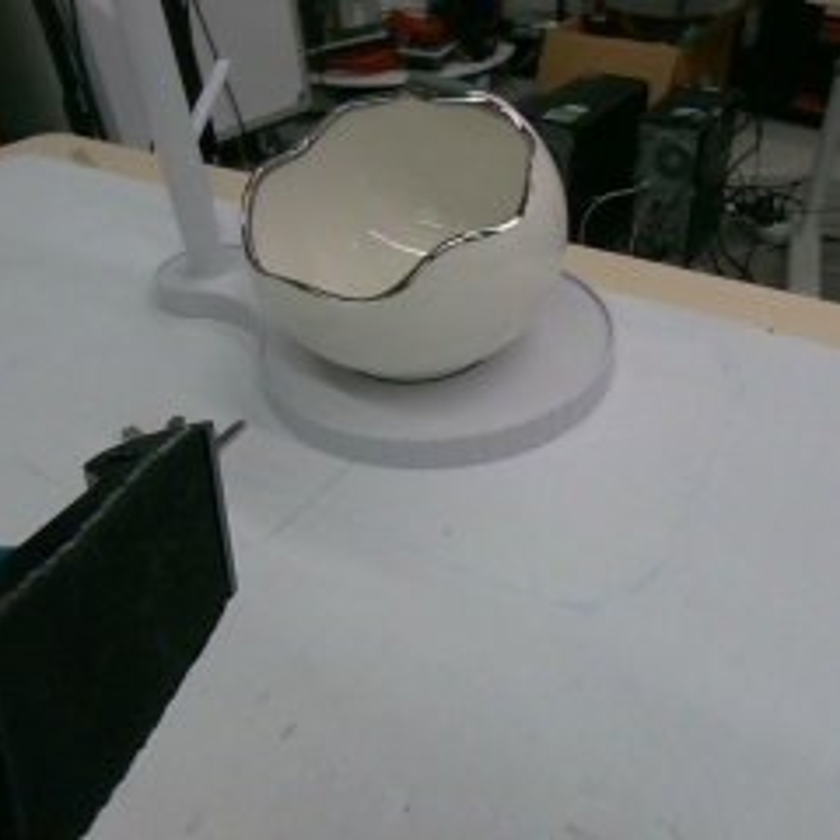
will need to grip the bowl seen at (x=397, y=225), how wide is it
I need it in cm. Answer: roughly 13.1 cm
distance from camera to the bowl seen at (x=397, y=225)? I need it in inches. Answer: 14.5 in or so.
